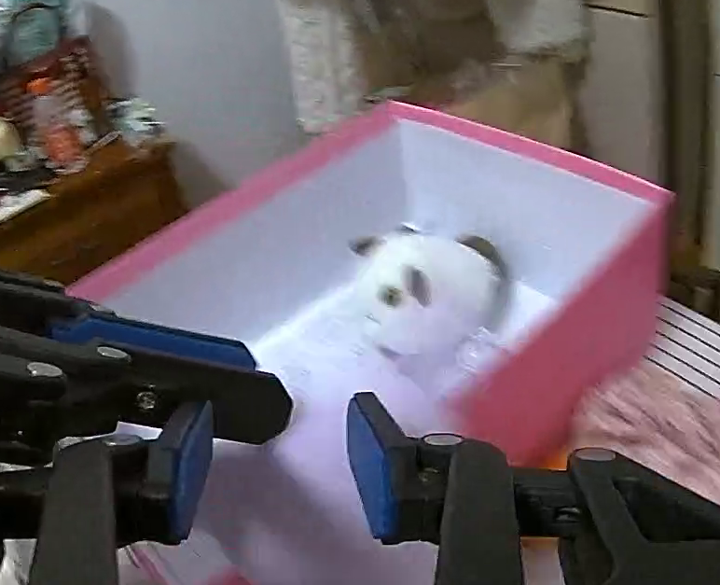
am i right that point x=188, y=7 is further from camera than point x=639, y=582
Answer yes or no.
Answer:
yes
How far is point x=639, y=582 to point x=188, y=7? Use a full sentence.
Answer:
A straight line from point x=639, y=582 to point x=188, y=7 would be 5.3 feet long.
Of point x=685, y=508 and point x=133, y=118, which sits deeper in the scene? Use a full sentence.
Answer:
Of the pair point x=685, y=508 and point x=133, y=118, the one farther out is point x=133, y=118.
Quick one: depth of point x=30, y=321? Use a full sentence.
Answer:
The distance between the lens and point x=30, y=321 is 0.6 feet.
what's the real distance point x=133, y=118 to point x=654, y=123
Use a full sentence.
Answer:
From point x=133, y=118 to point x=654, y=123 it is 3.3 feet.
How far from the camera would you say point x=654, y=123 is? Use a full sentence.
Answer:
The z-distance from the camera to point x=654, y=123 is 4.1 feet.
